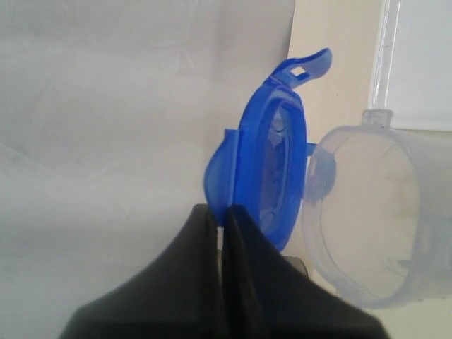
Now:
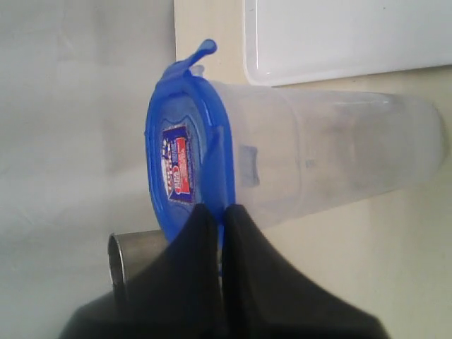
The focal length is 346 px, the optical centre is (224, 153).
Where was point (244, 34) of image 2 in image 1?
[373, 69]
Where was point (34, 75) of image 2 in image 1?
[156, 84]
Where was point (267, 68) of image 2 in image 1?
[398, 107]
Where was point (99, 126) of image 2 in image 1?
[202, 139]
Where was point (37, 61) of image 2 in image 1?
[160, 72]
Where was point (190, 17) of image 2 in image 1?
[309, 44]
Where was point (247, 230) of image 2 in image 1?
on the gripper
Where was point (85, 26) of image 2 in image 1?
[207, 44]
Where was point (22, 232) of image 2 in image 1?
[120, 226]
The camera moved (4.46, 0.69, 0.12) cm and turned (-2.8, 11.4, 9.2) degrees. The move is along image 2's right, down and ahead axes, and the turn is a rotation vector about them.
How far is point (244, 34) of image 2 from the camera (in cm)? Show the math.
Same point in image 1: (373, 69)
Lens distortion: small
With the camera's turn undone = (373, 69) rotated by (2.8, -11.4, -9.2) degrees = (283, 40)
Parallax in x = 283 - 244 = 39 px
Pixels from centre = 283 - 224 = 59 px
Depth = (focal length · move right - pixels from centre · move ahead) / parallax = (346 · 4.46 - 59 · 0.12) / 39 = (1543.16 - 7.08) / 39 = 1536.08 / 39 = 39.4 cm
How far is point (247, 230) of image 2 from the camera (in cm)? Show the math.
Same point in image 1: it moves with the camera, so can't triangulate
Estimated depth ≈ 10.0 cm
